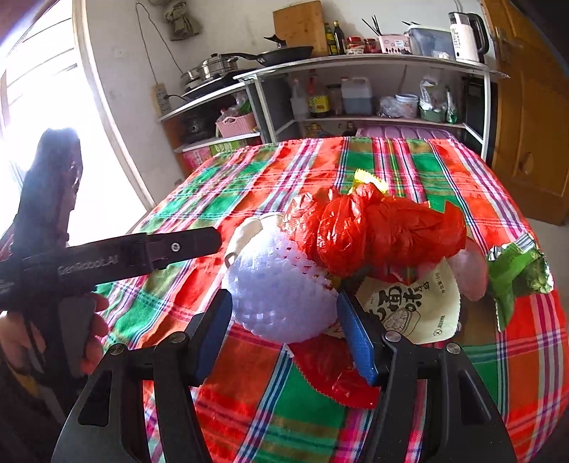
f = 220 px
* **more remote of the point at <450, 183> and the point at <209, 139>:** the point at <209, 139>
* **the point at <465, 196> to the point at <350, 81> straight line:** 104cm
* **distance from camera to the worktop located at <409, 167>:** 27cm
